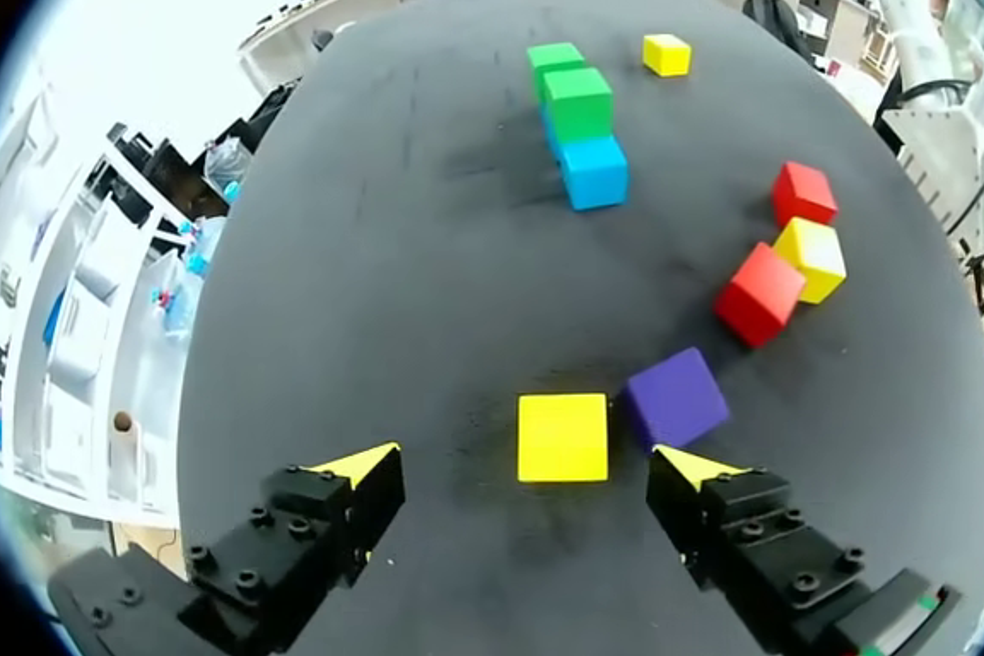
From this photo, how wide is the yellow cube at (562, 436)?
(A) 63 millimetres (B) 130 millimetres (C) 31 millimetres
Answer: (C) 31 millimetres
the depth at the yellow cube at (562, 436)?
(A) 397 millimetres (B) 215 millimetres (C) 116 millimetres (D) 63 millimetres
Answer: (C) 116 millimetres
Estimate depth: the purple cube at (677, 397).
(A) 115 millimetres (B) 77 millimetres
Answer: (A) 115 millimetres
